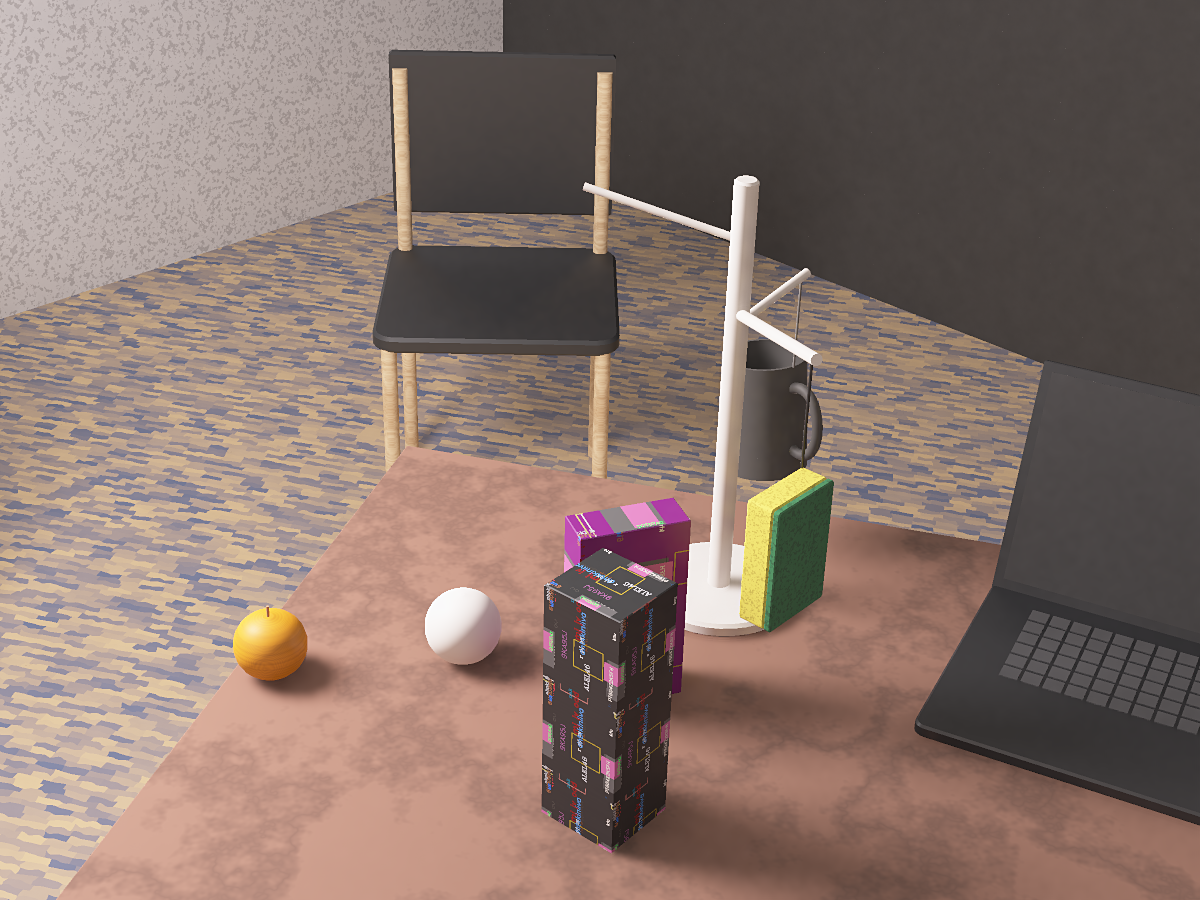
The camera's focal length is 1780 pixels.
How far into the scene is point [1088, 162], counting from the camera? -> about 12.7 feet
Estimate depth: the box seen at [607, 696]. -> about 4.2 feet
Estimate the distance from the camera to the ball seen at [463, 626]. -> about 5.0 feet
